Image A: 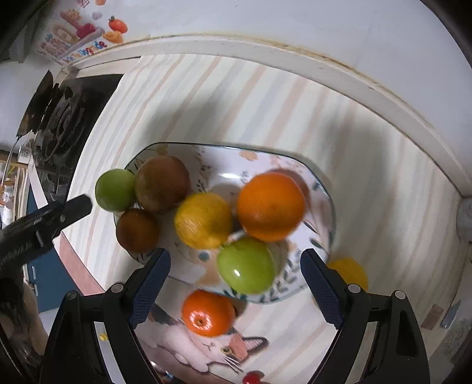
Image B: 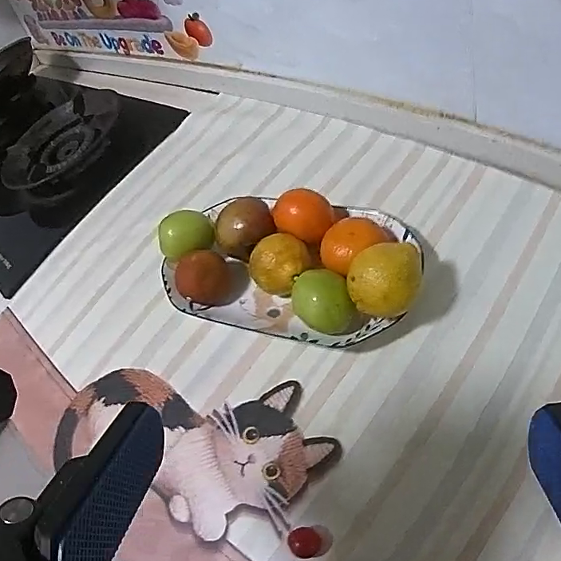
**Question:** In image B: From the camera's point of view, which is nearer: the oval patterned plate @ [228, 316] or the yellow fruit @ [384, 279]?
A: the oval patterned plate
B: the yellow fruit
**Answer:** B

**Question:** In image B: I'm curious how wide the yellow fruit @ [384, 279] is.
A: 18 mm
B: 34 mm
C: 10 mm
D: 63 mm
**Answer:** D

